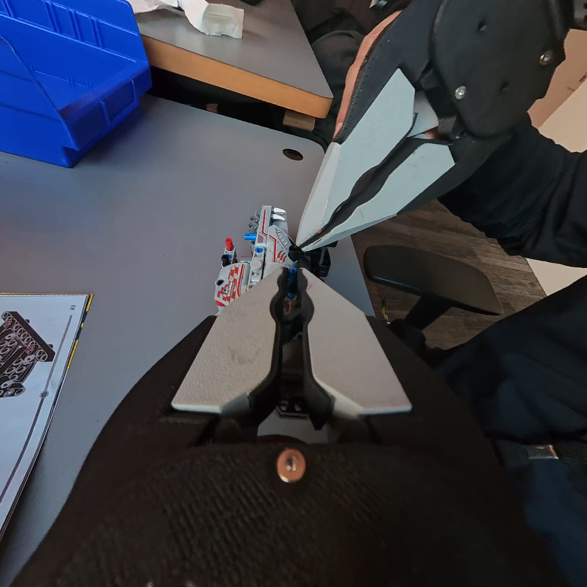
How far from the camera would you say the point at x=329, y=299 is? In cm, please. About 10.5cm from the camera.
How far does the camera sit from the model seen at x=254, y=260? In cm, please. I'd estimate 16.5cm.
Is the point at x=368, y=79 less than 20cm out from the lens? Yes.
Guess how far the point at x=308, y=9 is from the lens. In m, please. 0.972m.
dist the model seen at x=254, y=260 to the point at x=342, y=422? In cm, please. About 12.0cm.
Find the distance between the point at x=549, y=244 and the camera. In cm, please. That's 28.7cm.
